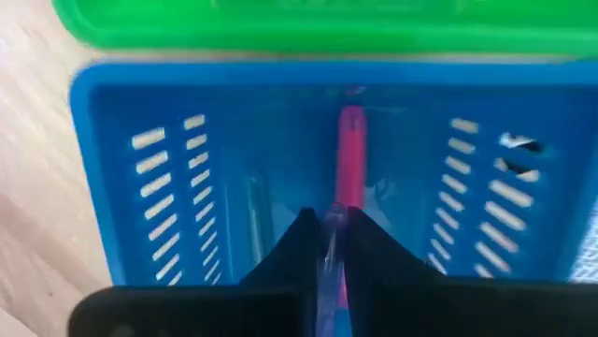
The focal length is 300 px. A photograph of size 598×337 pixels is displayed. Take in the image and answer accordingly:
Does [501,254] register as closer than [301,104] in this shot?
Yes

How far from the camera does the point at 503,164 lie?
0.09 metres

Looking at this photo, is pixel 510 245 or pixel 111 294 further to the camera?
pixel 510 245

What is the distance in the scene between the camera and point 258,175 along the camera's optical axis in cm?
12.8

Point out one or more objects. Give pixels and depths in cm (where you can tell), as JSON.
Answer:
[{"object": "pink marker", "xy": [350, 168], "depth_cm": 11.5}, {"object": "purple marker", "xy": [327, 272]}]

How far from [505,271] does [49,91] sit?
17.8cm

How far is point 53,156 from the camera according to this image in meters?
0.13

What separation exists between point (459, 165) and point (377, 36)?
0.07m

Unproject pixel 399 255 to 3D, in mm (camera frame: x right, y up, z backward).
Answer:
(24, -20, -70)

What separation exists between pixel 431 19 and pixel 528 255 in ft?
0.26

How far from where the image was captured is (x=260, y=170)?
0.13 meters

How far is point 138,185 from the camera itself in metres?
0.08

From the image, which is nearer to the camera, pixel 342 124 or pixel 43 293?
pixel 342 124

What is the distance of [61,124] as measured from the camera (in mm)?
129

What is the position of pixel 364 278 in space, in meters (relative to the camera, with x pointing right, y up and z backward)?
(0.015, -0.024, -0.067)

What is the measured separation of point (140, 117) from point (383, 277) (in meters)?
0.07

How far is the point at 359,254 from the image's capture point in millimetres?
72

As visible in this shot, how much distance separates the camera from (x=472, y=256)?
0.10 m
